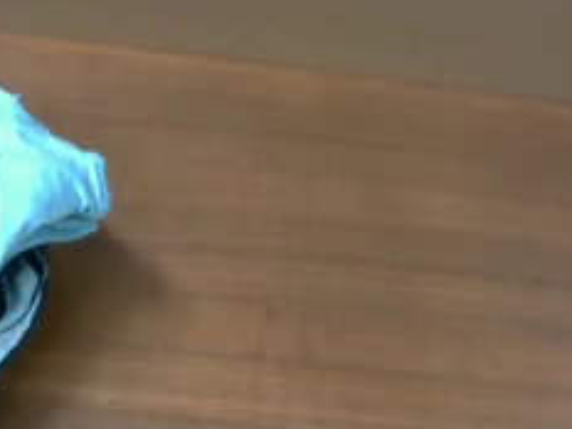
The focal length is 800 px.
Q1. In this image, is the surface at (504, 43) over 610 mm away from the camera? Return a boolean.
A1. true

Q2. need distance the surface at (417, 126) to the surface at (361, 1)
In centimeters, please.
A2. Roughly 13.2 cm in a straight line.

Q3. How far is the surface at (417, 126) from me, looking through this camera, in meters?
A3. The surface at (417, 126) sits about 0.803 m away.

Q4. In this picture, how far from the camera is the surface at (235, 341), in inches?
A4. About 24.7 in.

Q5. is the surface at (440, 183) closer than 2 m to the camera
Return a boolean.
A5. true

